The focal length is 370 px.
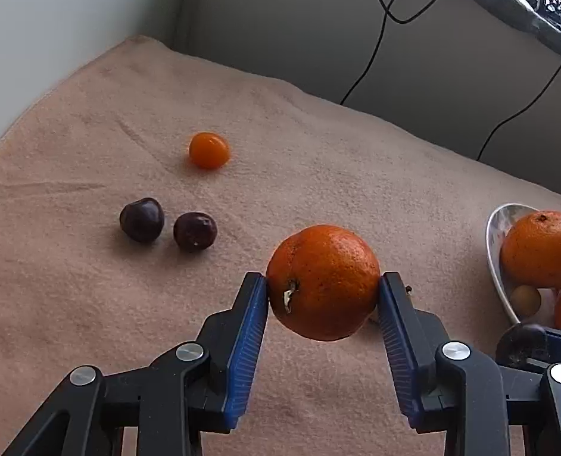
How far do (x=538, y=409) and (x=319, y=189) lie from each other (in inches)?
8.67

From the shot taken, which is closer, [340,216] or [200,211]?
[200,211]

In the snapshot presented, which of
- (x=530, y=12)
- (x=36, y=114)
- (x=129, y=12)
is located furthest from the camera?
(x=530, y=12)

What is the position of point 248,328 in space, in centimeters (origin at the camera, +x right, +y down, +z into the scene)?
(-0.9, 2.8, 9.8)

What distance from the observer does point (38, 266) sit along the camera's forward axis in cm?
16.0

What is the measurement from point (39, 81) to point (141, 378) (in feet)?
0.787

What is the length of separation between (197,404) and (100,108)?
248 mm

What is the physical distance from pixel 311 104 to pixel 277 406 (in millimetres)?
275

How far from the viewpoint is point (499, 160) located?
1.698 ft

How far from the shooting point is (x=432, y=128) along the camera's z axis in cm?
49.8

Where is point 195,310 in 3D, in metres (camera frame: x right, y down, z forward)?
(-0.043, 0.042, 0.178)

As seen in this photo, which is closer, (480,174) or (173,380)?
(173,380)

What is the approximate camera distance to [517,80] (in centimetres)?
42.0

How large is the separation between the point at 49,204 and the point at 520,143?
0.619m

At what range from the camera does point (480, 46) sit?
0.400m

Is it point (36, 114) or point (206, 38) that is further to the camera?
point (206, 38)

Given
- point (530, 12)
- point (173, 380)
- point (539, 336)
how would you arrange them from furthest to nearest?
point (530, 12), point (539, 336), point (173, 380)

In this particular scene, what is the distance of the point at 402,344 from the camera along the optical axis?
0.279 ft

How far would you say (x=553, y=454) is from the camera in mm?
47

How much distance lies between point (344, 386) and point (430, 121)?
1.441ft

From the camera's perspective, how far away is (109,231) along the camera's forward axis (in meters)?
0.191

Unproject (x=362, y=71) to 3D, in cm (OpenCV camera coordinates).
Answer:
(10.9, -21.1, 45.3)

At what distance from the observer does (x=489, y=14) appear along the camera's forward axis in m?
0.368
